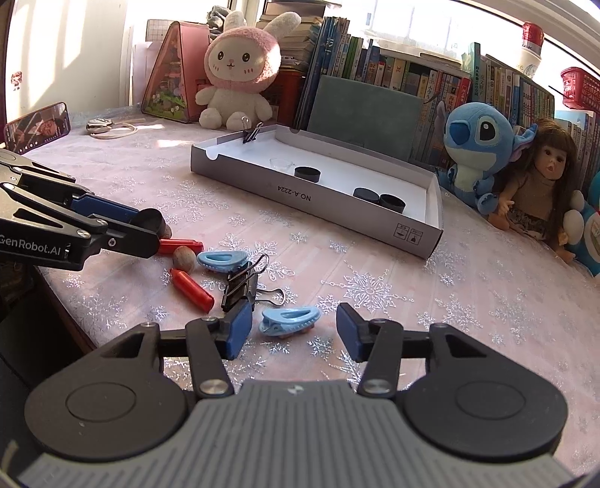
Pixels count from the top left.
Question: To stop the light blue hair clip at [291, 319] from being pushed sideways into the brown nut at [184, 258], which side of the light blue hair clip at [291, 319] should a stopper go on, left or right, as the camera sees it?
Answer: left

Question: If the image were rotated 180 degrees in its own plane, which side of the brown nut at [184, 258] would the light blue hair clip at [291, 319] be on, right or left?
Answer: left

